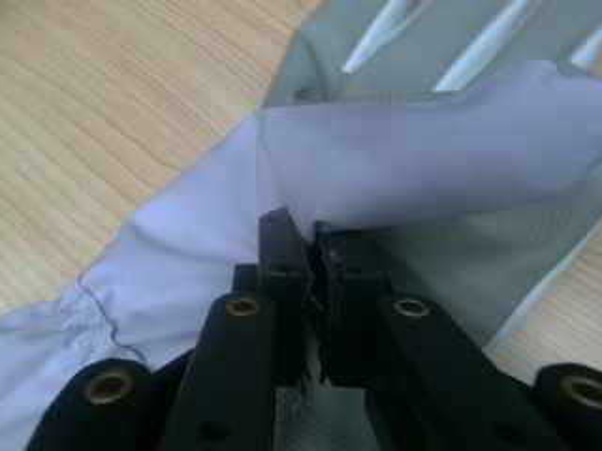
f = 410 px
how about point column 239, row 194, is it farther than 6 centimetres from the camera yes
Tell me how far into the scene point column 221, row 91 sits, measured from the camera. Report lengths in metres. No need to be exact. Maybe 0.16 metres.
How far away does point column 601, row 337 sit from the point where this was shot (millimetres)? I'd say 125 millimetres.
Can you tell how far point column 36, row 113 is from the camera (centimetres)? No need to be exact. I'd estimate 16 centimetres.
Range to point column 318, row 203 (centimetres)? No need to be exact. 8 centimetres.
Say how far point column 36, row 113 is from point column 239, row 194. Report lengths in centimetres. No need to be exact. That's roughly 12 centimetres.
